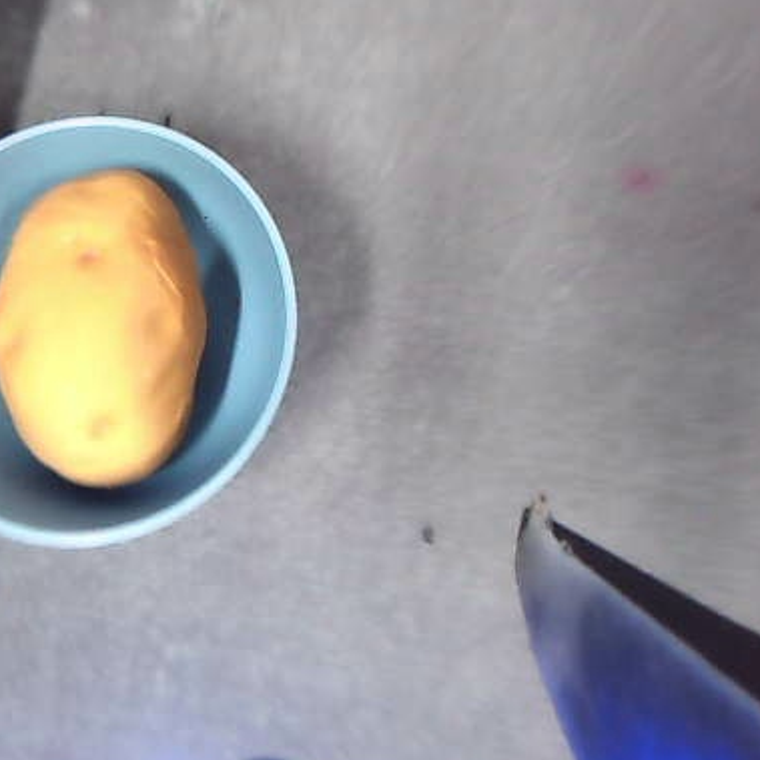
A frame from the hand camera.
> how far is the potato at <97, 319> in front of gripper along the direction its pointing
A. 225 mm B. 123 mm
B
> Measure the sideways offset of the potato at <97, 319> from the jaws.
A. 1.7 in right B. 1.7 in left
B
